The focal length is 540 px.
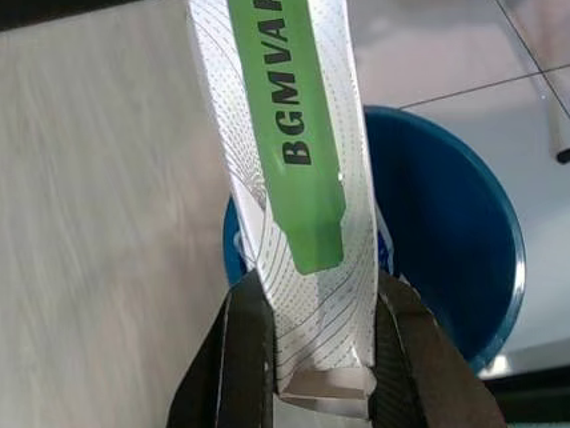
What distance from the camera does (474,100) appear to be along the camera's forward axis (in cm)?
96.7

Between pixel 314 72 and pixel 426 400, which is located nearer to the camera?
pixel 426 400

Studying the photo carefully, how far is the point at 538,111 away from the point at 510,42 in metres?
0.15

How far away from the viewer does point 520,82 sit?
3.284 feet

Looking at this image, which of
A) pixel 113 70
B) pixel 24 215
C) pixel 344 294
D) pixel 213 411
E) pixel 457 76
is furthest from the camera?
pixel 457 76

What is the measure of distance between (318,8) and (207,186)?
732mm

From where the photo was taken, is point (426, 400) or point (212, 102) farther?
point (212, 102)

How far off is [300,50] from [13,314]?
0.73m

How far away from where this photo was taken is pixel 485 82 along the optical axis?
3.238ft

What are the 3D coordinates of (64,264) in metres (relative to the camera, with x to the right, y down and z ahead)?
(-0.307, 0.071, 0.739)

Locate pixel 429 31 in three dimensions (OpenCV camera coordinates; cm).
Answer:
(27.4, -34.4, 100.6)

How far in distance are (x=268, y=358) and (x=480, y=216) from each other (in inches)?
21.18

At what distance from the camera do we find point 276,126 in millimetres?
93

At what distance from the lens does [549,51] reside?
3.414 feet

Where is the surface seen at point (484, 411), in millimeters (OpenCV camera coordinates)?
(26, 26, 70)

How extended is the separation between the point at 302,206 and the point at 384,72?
91.7 cm

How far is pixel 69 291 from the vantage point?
2.390 feet

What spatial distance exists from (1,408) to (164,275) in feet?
0.86

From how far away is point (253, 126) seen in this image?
93 millimetres

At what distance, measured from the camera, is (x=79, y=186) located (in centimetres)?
78.2

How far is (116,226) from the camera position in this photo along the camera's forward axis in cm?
77.0

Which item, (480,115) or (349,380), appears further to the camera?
(480,115)

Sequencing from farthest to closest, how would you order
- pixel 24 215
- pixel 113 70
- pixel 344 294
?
1. pixel 113 70
2. pixel 24 215
3. pixel 344 294
